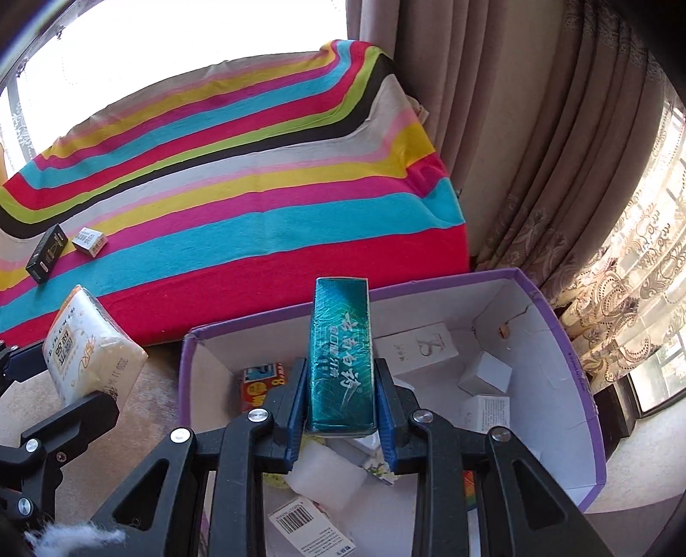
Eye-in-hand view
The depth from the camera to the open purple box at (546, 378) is 19.0 centimetres.
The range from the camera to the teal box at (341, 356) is 10.1 centimetres.
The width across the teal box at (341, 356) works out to 2.5 centimetres.
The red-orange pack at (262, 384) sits 22.0 centimetres from the camera.
